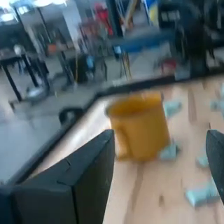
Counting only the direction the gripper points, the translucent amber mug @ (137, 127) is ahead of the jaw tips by 227mm.
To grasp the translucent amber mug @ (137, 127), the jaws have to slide left.
